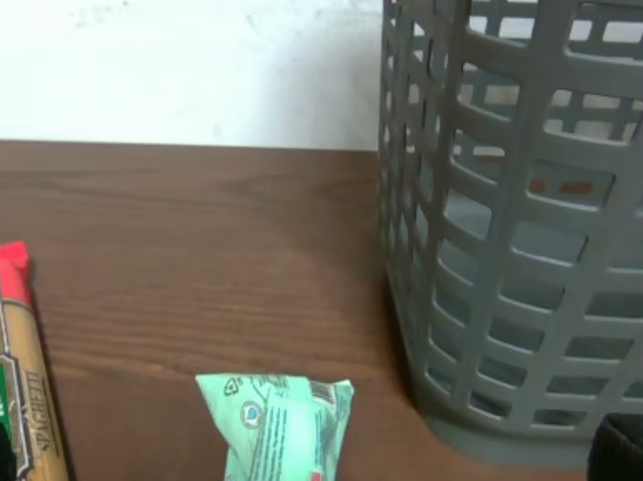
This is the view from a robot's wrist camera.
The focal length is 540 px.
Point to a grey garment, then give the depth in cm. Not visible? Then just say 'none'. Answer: none
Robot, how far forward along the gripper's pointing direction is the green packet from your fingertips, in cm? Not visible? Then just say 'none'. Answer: ~9.3 cm.
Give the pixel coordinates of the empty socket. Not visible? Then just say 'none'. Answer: none
